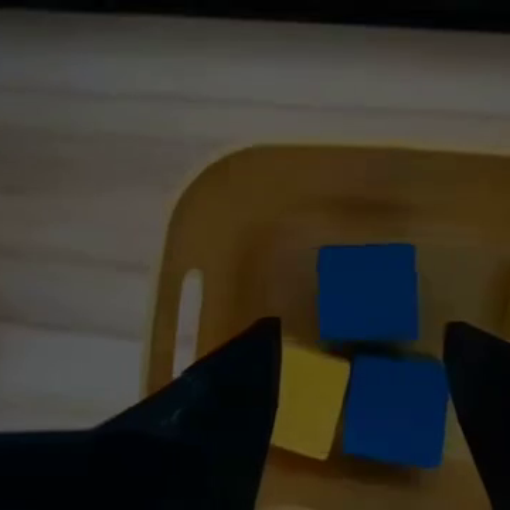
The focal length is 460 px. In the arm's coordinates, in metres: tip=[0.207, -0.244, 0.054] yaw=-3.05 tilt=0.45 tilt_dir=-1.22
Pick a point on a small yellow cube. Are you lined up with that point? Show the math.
Small yellow cube: at (315, 373)
Going straight down, the gripper lands at: (371, 325)
Gap right in the image ≈ -0.017 m
Gap up in the image ≈ -0.014 m
Image right, in the arm's axes = (cos(yaw), sin(yaw)) = (cos(-3.05), sin(-3.05)) = (-0.996, -0.091)
Image up, in the arm's axes = (-sin(yaw), cos(yaw)) = (0.091, -0.996)
Move = gap right * image right + gap up * image up = -0.017 * (-0.996, -0.091) + (-0.014) * (0.091, -0.996) = (0.016, 0.015) m
Target = tip + move = (0.207, -0.244) + (0.016, 0.015) = (0.223, -0.229) m
Length of the move = sqrt(0.016^2 + 0.015^2) = 0.022 m
Lined up (within 0.02 m)? 0.022 >= 0.02, so no
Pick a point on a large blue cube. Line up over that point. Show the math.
Large blue cube: at (366, 274)
Going straight down, the gripper lands at: (371, 325)
Gap right in the image ≈ -0.002 m
Gap up in the image ≈ 0.016 m
Image right, in the arm's axes = (cos(yaw), sin(yaw)) = (cos(-3.05), sin(-3.05)) = (-0.996, -0.091)
Image up, in the arm's axes = (-sin(yaw), cos(yaw)) = (0.091, -0.996)
Move = gap right * image right + gap up * image up = -0.002 * (-0.996, -0.091) + 0.016 * (0.091, -0.996) = (0.003, -0.016) m
Target = tip + move = (0.207, -0.244) + (0.003, -0.016) = (0.210, -0.260) m
Length of the move = sqrt(0.003^2 + (-0.016)^2) = 0.016 m
Lined up already (within 0.02 m)? 0.016 < 0.02, so yes
